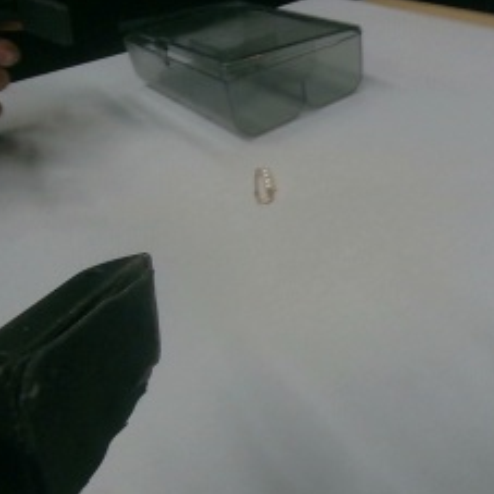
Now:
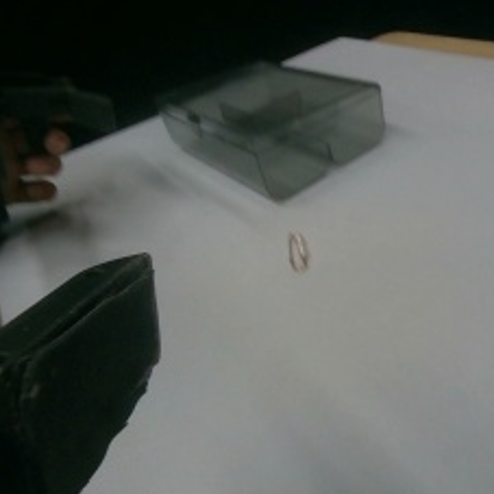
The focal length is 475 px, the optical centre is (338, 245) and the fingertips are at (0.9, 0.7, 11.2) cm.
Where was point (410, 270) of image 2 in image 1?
[381, 209]
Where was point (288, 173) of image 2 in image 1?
[258, 111]
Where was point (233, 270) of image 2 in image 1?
[194, 201]
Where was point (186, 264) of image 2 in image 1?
[142, 192]
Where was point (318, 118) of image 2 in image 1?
[295, 57]
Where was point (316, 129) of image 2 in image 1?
[292, 69]
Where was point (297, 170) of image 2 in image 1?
[268, 110]
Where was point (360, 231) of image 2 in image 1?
[331, 171]
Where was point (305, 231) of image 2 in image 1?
[273, 168]
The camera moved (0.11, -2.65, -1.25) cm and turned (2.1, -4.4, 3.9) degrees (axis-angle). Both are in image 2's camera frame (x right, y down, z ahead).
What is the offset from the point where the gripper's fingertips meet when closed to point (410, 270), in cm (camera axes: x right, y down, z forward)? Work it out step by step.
Match in image 1: (381, 209)
Lens distortion: small
Corrected for the turn = (381, 209) rotated by (-2.1, 4.4, -3.9) degrees = (416, 222)
Shift in y = 222 - 270 = -48 px
Pixels from centre = 222 - 245 = -23 px
Depth = (focal length * move down - pixels from centre * move ahead) / shift = (475 * (-2.65) - (-23) * (-1.25)) / (-48) = (-1258.75 - 28.75) / (-48) = -1287.5 / (-48) = 26.8 cm
Right of the camera = (x - centre x) * depth / focal length = (410 - 338) * 26.8 / 475 = 4.1 cm
Down from the camera = (y - centre y) * depth / focal length = (270 - 245) * 26.8 / 475 = 1.4 cm
Offset = (right, down, depth) - fingertips = (4.1, 1.4, 26.8) - (0.9, 0.7, 11.2) = (3.2, 0.7, 15.6) cm
Between the fingers? no
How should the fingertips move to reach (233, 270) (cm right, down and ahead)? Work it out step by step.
Match in image 1: (194, 201)
Lens distortion: small
Corrected for the turn = (194, 201) rotated by (-2.1, 4.4, -3.9) degrees = (231, 228)
Shift in y = 228 - 270 = -42 px
Pixels from centre = 228 - 245 = -17 px
Depth = (focal length * move down - pixels from centre * move ahead) / shift = (475 * (-2.65) - (-17) * (-1.25)) / (-42) = (-1258.75 - 21.25) / (-42) = -1280 / (-42) = 30.5 cm
Right of the camera = (x - centre x) * depth / focal length = (233 - 338) * 30.5 / 475 = -6.7 cm
Down from the camera = (y - centre y) * depth / focal length = (270 - 245) * 30.5 / 475 = 1.6 cm
Offset = (right, down, depth) - fingertips = (-6.7, 1.6, 30.5) - (0.9, 0.7, 11.2) = (-7.6, 0.9, 19.3) cm
Between the fingers? no
